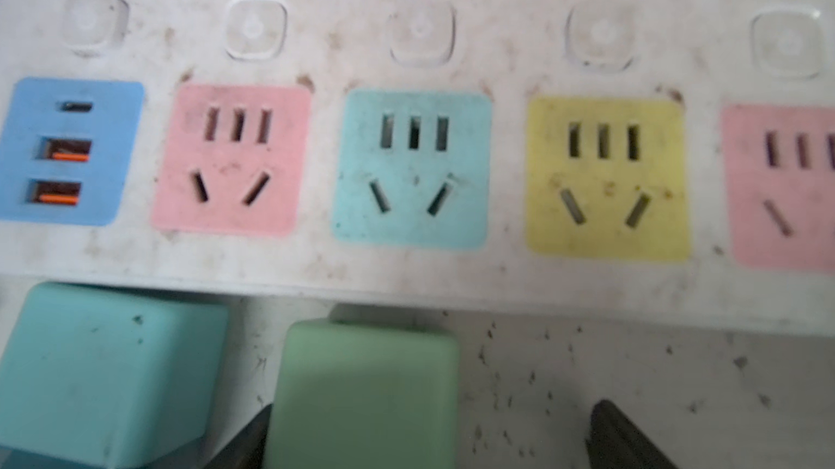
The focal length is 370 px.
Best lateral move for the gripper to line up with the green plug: left.
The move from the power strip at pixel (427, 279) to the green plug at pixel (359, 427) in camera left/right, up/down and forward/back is 0.014 meters to the left, 0.028 meters down and 0.002 meters back.
